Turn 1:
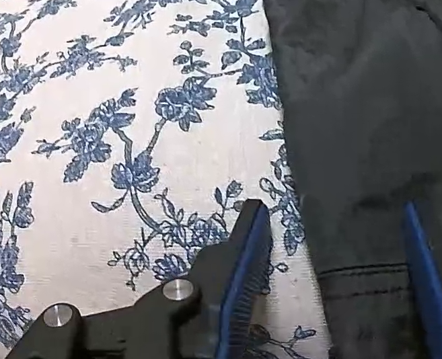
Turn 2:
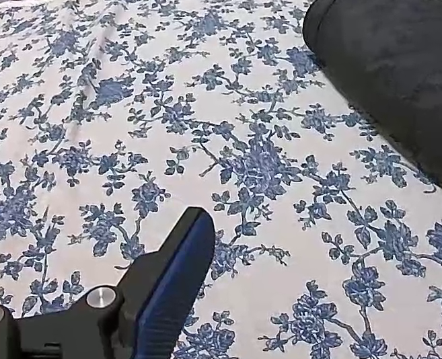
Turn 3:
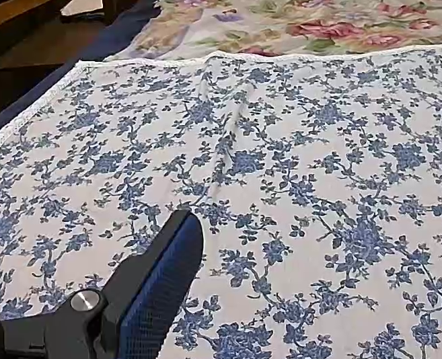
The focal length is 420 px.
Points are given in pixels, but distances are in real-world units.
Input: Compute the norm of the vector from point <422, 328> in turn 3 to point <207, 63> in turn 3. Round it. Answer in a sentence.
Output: The straight-line distance between point <422, 328> in turn 3 and point <207, 63> in turn 3 is 71 centimeters.
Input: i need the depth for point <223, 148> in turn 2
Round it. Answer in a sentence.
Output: The camera's distance to point <223, 148> in turn 2 comes out to 34 centimeters.
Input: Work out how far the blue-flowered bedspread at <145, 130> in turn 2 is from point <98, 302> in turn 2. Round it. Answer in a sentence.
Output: A straight line from the blue-flowered bedspread at <145, 130> in turn 2 to point <98, 302> in turn 2 would be 29 centimeters long.
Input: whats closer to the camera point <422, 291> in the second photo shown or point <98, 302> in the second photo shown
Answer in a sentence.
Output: Of point <422, 291> in the second photo shown and point <98, 302> in the second photo shown, the lower depth value goes to point <98, 302> in the second photo shown.
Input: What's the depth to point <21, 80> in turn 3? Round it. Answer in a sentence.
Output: The camera depth at point <21, 80> in turn 3 is 129 centimeters.
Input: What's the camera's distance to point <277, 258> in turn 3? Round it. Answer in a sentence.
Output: From the lens, point <277, 258> in turn 3 is about 40 centimeters away.
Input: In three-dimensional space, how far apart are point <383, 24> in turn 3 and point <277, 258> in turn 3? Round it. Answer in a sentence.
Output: In the real scene, point <383, 24> in turn 3 and point <277, 258> in turn 3 are separated by 98 centimeters, point to point.
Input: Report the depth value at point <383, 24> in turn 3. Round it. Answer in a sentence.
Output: The camera sees point <383, 24> in turn 3 at a depth of 110 centimeters.
